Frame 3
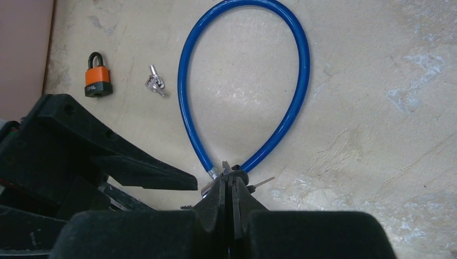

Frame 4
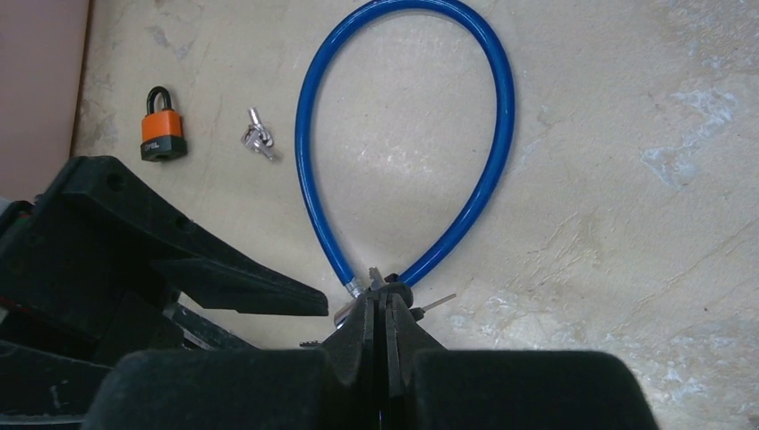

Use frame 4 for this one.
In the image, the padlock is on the left.
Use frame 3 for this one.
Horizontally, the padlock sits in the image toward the left.
